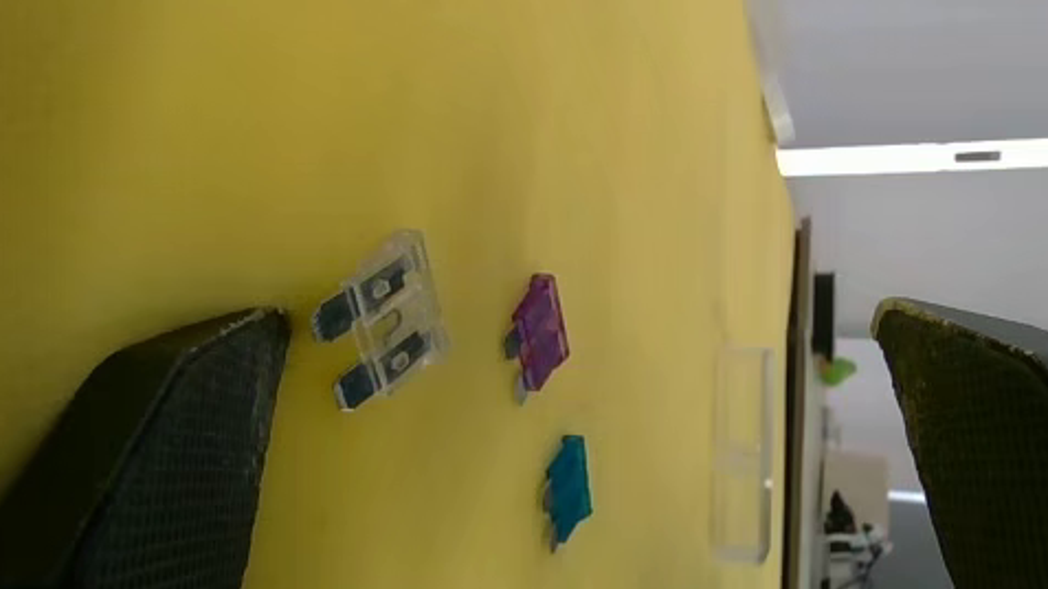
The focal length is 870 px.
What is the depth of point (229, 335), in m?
0.079
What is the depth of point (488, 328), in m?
0.149
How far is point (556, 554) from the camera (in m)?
0.176
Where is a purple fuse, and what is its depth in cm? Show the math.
Pixel: (537, 341)
Endpoints: (525, 292), (544, 385)
Size in pixels = sqrt((544 - 525)^2 + (385 - 292)^2) = 95 px
Physical size: about 1.9 cm
Depth = focal length * physical size / size in pixels = 870 * 1.9 / 95 = 17.4 cm
